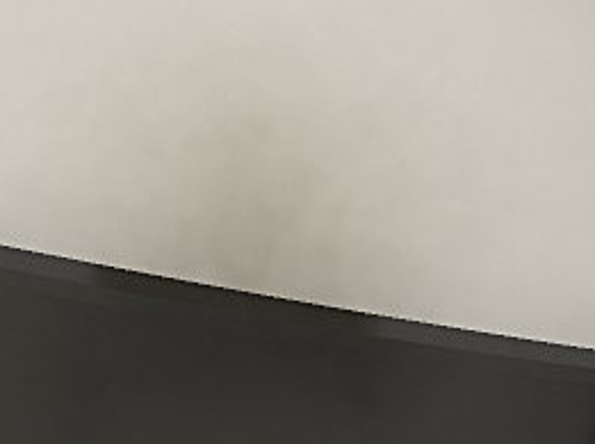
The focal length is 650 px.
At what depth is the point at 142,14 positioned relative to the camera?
0.517ft

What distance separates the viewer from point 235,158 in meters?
0.168

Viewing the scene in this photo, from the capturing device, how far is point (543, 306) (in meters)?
0.189

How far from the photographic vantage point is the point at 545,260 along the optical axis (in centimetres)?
18.6

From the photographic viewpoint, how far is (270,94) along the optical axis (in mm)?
166

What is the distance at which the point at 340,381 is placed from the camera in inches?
7.17

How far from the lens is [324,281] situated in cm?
17.8

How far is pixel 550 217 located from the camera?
183 millimetres
